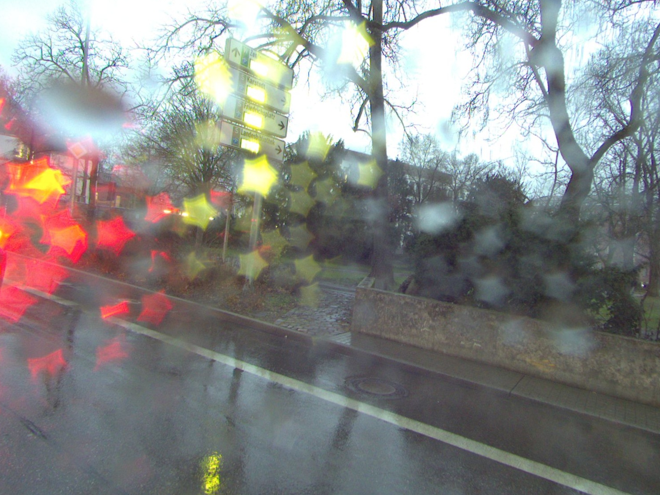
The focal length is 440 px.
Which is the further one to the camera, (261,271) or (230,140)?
(261,271)

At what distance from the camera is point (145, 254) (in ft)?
41.1

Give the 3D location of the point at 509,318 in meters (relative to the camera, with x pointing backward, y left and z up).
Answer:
(-6.23, -2.65, -1.01)

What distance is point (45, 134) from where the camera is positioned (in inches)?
559

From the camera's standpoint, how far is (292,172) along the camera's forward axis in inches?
1230

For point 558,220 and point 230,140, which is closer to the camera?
point 558,220

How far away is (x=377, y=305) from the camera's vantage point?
7585 mm

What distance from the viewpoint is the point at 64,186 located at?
1466 centimetres

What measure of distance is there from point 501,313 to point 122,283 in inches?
337

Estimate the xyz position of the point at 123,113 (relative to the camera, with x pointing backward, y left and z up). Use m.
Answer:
(-15.01, 6.72, 4.20)

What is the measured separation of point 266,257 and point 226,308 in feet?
13.9

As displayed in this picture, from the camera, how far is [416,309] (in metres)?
7.11

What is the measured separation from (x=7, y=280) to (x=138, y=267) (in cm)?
475

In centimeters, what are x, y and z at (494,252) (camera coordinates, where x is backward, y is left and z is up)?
(-746, -289, -8)

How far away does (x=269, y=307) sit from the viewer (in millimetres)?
9359

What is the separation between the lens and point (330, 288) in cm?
1444

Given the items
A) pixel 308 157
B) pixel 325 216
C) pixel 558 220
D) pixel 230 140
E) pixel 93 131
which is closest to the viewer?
pixel 558 220

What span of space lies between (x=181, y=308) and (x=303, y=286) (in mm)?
3792

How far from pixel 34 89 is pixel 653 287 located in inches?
649

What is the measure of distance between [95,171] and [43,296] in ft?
38.2

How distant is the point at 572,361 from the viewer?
18.7 ft

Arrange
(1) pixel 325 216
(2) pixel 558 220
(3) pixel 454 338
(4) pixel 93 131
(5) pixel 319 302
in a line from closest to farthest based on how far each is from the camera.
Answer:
(3) pixel 454 338 < (2) pixel 558 220 < (5) pixel 319 302 < (4) pixel 93 131 < (1) pixel 325 216

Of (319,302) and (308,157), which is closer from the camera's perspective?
(319,302)
